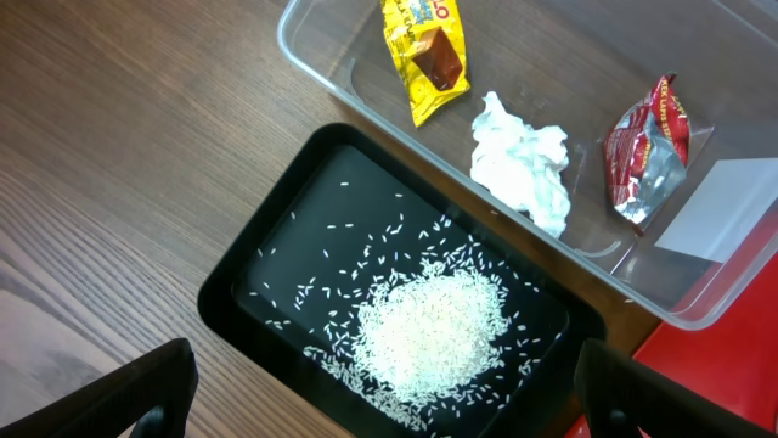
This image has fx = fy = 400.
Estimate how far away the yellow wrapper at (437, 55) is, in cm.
29.7
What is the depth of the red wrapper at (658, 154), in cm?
28.1
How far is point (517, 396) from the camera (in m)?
0.33
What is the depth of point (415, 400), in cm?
33.7
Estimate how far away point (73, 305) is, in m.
0.34
